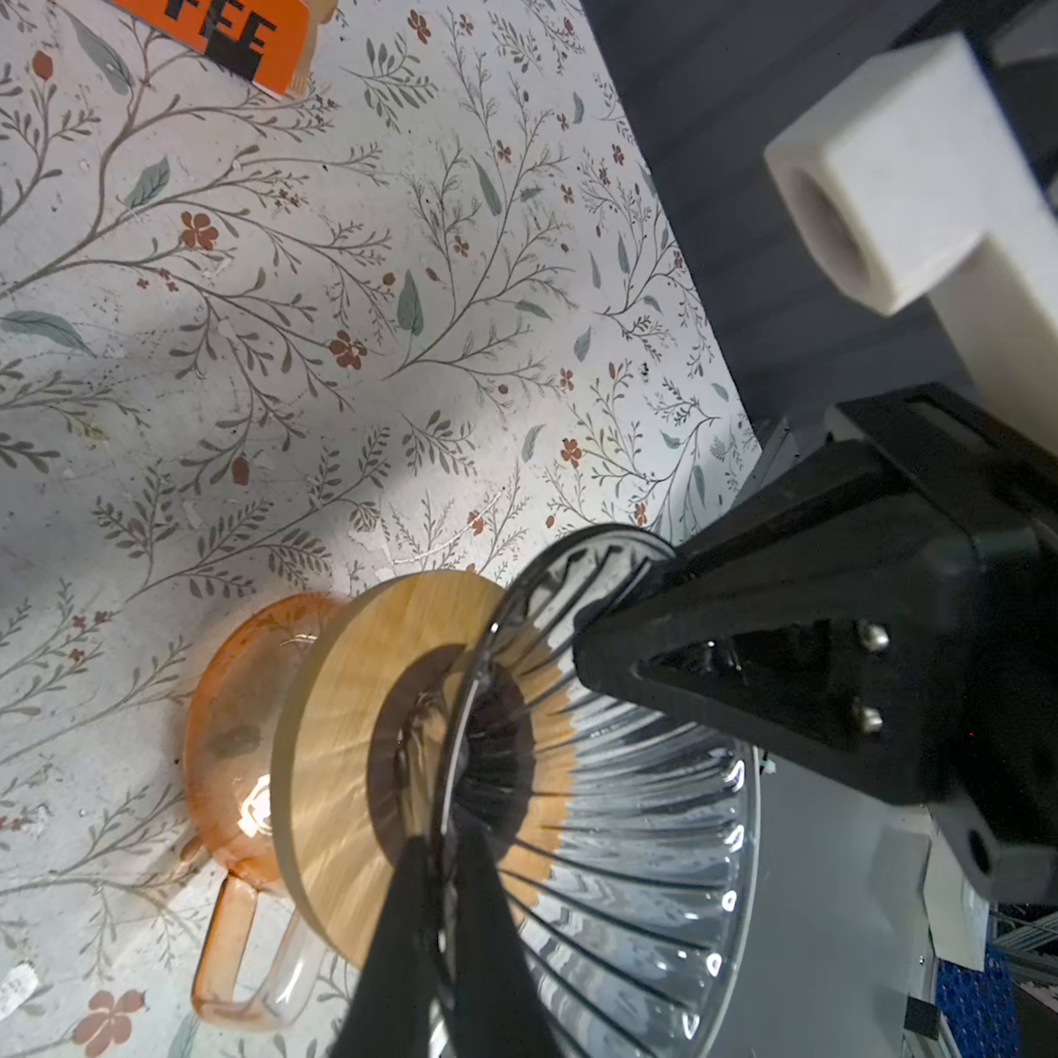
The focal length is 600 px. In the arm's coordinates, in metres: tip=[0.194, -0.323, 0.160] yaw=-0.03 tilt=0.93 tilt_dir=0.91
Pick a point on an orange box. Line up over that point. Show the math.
Orange box: pixel (256, 38)
Going straight down, the gripper lands at: (292, 817)
Error right in the picture ~ 0.001 m
Error up in the picture ~ 0.275 m
Picture right, in the arm's axes = (cos(yaw), sin(yaw)) = (cos(-0.03), sin(-0.03)) = (1.000, -0.030)
Picture up, in the arm's axes = (-sin(yaw), cos(yaw)) = (0.030, 1.000)
Move = error right * picture right + error up * picture up = 0.001 * (1.000, -0.030) + 0.275 * (0.030, 1.000) = (0.009, 0.275) m
Goal = tip + move = (0.194, -0.323) + (0.009, 0.275) = (0.203, -0.048) m
Distance to move = sqrt(0.009**2 + 0.275**2) = 0.275 m
Lined up before moving (within 0.02 m)? 0.275 >= 0.02, so no
